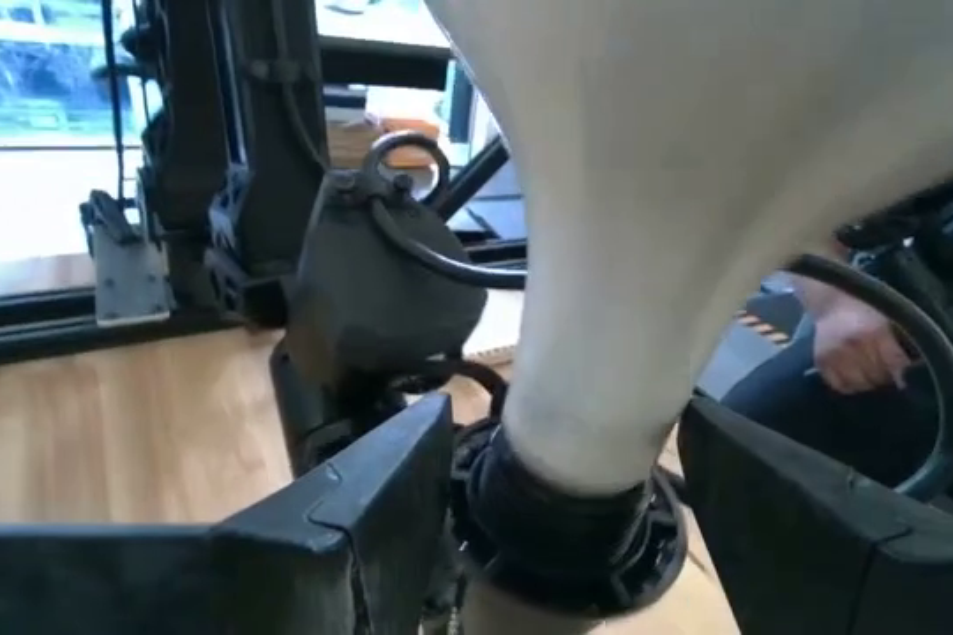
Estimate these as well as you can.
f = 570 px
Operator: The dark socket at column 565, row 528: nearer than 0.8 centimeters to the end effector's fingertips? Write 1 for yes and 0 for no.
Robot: 0
